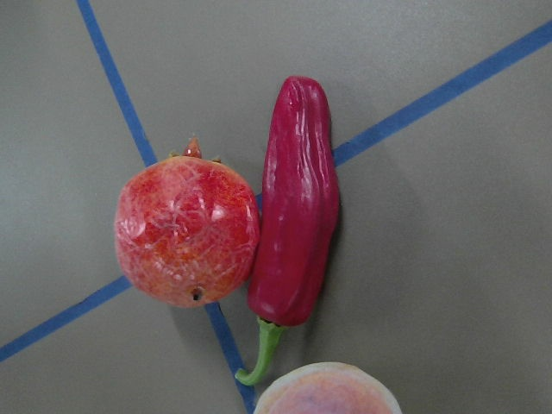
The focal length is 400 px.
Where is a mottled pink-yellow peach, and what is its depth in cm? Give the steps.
Location: (323, 387)
Endpoints: (267, 388), (386, 388)
Apparent size = 386 − 267 = 119 px
Actual size ≈ 5.5 cm
Depth = focal length × actual size ÷ apparent size = 400 × 5.5 ÷ 119 = 18.5 cm
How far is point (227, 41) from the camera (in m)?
0.26
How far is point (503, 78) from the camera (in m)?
0.20
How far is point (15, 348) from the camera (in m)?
0.30
